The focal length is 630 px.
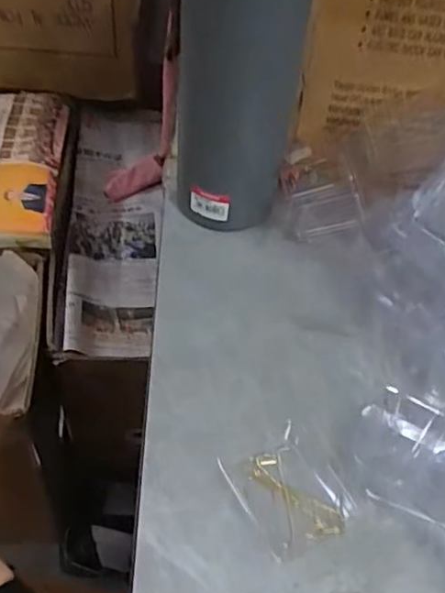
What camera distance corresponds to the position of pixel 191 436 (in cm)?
40.8

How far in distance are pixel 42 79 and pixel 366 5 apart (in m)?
0.833

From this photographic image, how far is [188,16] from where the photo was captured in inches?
18.61

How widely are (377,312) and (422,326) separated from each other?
3.3 centimetres

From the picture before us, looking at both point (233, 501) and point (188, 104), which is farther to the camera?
point (188, 104)

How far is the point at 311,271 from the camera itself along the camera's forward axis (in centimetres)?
48.7

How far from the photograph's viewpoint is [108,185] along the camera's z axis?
3.642ft

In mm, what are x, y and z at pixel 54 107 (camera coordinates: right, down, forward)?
(-296, -327, 1135)

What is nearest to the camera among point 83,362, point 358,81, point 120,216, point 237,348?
point 237,348

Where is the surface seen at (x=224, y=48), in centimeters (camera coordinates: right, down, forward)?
(0.1, -18.5, 49.5)

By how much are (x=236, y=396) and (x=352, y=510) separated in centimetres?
10.9

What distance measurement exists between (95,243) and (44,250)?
93 millimetres

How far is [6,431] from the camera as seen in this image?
31.21 inches

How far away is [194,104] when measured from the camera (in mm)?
570

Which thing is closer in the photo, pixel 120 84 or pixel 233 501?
pixel 233 501

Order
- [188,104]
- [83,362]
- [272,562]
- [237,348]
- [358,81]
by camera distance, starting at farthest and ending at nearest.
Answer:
1. [83,362]
2. [188,104]
3. [358,81]
4. [237,348]
5. [272,562]

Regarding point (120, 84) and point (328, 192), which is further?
point (120, 84)

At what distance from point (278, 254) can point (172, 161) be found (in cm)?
15.4

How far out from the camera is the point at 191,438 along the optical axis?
408 mm

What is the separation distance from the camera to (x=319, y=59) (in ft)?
1.656

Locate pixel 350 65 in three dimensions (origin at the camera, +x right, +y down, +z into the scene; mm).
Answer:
(98, -176, 509)

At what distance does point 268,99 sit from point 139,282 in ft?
1.619

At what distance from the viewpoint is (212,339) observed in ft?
1.489
